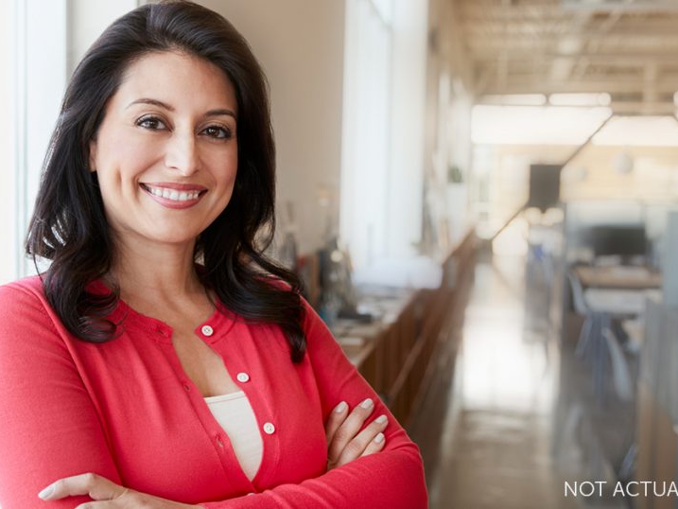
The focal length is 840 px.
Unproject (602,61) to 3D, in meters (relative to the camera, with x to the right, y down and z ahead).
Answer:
(1.18, -0.87, 3.81)

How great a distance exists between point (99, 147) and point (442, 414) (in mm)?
3461

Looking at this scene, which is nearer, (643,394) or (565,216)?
(643,394)

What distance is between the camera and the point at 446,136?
6.70 m

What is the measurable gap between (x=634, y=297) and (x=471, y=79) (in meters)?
2.51

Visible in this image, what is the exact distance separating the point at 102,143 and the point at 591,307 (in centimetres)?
369

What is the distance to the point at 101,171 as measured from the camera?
110 cm

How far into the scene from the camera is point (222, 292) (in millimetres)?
1275

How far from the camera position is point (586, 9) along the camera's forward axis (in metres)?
4.27

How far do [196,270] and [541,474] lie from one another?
2606mm

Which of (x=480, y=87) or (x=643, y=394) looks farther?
(x=480, y=87)

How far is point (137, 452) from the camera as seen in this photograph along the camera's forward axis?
3.34 ft

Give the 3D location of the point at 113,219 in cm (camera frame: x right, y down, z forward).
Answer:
(-31, -5, 115)

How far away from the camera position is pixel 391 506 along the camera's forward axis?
46.3 inches

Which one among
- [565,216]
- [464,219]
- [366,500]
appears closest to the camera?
[366,500]

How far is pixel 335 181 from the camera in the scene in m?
4.27

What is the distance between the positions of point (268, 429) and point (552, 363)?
398 centimetres

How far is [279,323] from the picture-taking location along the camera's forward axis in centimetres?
127

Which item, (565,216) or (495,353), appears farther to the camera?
(495,353)

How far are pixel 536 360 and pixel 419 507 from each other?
13.2 feet

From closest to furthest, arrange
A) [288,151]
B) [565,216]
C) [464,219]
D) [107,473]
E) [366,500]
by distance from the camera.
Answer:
[107,473] → [366,500] → [288,151] → [565,216] → [464,219]

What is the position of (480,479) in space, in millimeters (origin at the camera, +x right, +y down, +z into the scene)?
(596, 945, 3551)

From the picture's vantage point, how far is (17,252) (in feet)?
6.01
